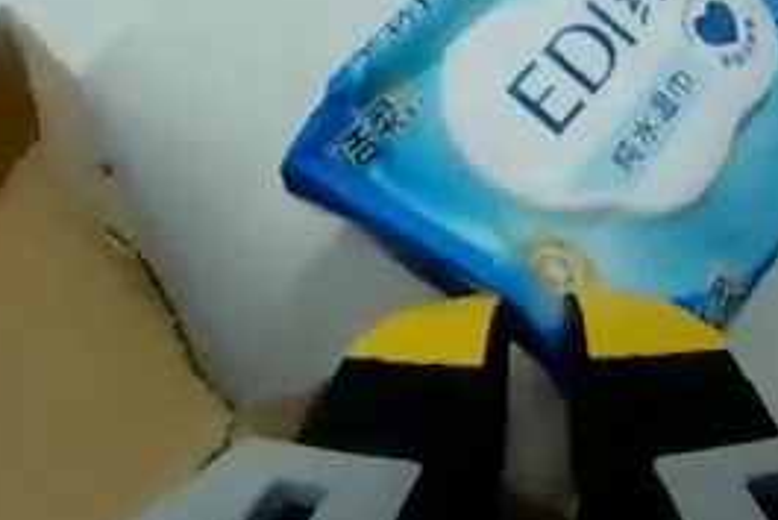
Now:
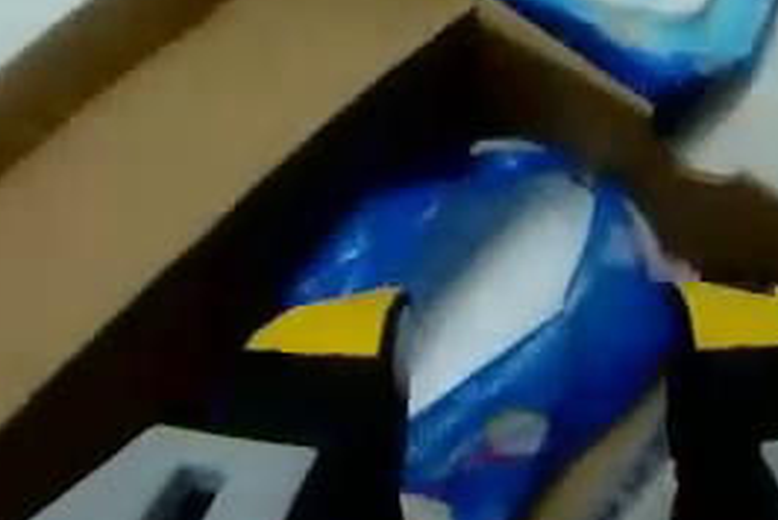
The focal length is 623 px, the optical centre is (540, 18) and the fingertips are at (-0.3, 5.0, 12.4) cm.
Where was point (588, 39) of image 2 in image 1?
[492, 291]
